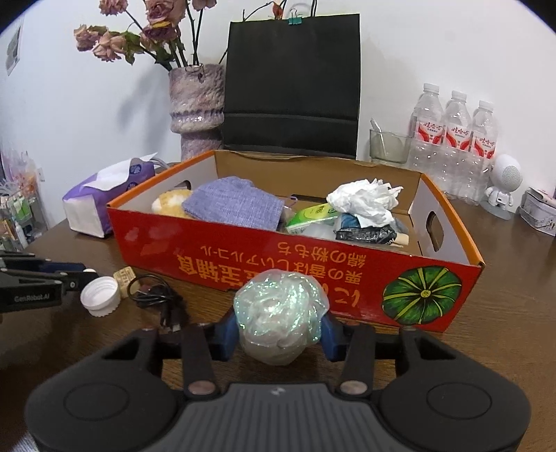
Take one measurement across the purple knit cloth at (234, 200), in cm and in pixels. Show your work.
Actual size ≈ 10.2 cm
Edge pixels: (191, 194), (282, 208)
Apparent size = sqrt((282 - 191)^2 + (208 - 194)^2) = 92 px
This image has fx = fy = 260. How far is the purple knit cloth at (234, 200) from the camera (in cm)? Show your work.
Distance from the camera = focal length * actual size / apparent size = 260 * 10.2 / 92 = 28.8 cm
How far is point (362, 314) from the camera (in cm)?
18.9
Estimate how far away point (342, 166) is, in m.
0.350
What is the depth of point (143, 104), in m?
0.606
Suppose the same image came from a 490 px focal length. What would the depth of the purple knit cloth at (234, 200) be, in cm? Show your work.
Distance from the camera = focal length * actual size / apparent size = 490 * 10.2 / 92 = 54.3 cm
